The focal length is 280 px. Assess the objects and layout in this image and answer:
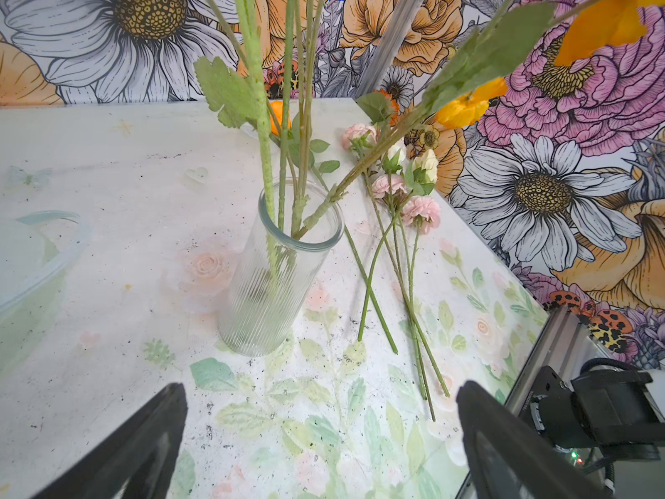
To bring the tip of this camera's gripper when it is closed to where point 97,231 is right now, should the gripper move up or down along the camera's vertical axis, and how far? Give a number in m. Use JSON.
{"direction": "up", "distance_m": 0.069}

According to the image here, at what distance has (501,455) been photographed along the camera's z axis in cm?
7.8

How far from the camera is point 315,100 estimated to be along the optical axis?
2.326 feet

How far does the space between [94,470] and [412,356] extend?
0.408 metres

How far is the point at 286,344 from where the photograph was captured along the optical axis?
35.3cm

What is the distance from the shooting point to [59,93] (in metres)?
0.414

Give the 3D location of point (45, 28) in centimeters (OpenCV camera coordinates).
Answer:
(-38.5, -27.8, 35.6)

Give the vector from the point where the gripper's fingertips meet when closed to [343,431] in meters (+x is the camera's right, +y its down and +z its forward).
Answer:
(0.015, 0.147, 0.231)

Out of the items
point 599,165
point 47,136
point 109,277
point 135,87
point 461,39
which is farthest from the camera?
point 461,39

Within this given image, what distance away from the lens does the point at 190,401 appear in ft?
0.934

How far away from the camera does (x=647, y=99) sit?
0.477 meters

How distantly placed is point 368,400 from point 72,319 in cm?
33.9

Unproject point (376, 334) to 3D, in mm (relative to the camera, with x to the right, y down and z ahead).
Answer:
(63, 116, 415)

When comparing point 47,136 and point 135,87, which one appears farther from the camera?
point 135,87

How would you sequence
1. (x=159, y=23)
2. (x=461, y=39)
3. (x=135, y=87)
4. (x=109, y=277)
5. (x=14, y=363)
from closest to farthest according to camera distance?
1. (x=14, y=363)
2. (x=109, y=277)
3. (x=159, y=23)
4. (x=135, y=87)
5. (x=461, y=39)

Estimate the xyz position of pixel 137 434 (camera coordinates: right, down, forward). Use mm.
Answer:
(-50, 44, 72)

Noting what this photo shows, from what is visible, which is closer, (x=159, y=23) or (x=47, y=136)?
(x=47, y=136)

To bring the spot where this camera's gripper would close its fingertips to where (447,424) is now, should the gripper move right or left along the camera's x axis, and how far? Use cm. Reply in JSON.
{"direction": "right", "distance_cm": 15.4}

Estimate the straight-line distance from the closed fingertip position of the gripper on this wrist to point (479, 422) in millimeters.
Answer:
48

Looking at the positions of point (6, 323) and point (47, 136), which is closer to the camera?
point (6, 323)

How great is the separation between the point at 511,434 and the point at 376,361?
0.334 meters

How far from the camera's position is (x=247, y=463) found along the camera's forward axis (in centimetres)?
27.8

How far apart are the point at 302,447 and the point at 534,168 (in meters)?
0.670

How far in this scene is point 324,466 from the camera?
0.993ft

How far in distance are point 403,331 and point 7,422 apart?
0.433 metres

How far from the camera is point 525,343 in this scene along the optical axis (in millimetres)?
532

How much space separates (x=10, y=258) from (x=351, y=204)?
46.9cm
